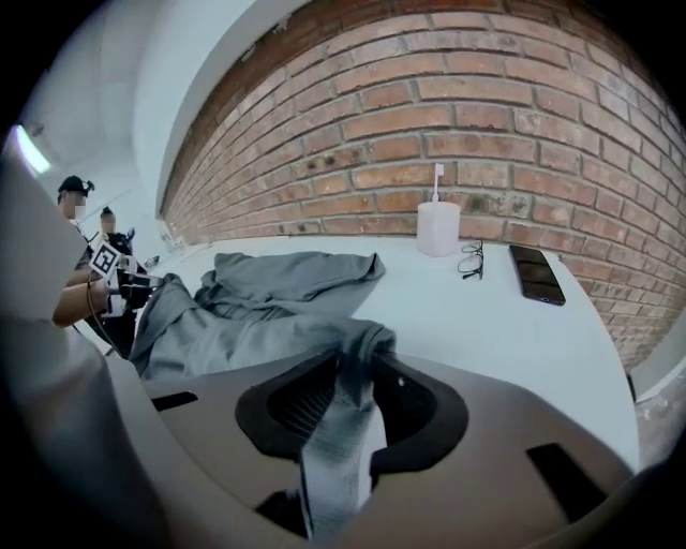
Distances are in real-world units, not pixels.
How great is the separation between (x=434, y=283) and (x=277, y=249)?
46.7 cm

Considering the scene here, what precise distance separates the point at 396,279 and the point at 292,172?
0.430 m

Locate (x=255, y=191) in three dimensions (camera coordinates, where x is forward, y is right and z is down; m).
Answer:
(0.527, -0.365, -0.314)

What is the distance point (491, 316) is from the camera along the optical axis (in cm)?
16.7

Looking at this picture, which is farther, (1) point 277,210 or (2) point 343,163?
(1) point 277,210

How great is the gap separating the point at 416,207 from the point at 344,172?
7.69 inches

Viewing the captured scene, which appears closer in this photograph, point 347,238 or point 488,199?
point 488,199

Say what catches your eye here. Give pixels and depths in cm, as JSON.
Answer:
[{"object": "garment", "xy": [282, 282], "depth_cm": 26.4}]

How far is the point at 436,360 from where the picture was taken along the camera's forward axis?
0.146 m

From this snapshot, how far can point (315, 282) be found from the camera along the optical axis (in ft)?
0.825

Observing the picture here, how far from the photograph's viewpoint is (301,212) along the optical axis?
1.624 ft

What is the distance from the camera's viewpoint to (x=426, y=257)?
0.994ft

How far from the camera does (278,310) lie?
8.37 inches

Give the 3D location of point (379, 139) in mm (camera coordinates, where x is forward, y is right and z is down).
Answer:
(288, 62, -288)

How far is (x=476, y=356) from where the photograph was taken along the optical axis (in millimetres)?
136

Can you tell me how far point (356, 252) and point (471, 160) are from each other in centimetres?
31.4

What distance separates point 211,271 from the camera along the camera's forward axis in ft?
1.185

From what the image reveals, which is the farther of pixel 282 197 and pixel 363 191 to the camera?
pixel 282 197
